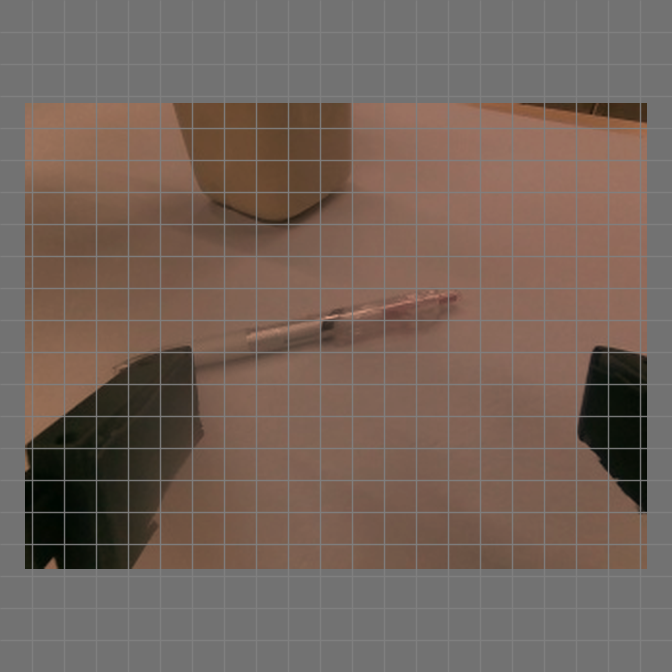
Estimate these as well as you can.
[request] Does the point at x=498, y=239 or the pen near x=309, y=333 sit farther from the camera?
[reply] the point at x=498, y=239
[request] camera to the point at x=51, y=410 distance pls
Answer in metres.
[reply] ~0.167 m
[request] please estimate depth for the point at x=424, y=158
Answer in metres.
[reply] ~0.309 m
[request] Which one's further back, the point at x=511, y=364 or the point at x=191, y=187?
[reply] the point at x=191, y=187
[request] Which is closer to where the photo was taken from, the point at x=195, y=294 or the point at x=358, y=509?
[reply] the point at x=358, y=509
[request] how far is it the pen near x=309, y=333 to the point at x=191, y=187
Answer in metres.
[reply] ~0.178 m
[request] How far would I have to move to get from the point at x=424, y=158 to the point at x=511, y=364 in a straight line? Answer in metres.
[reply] ~0.199 m
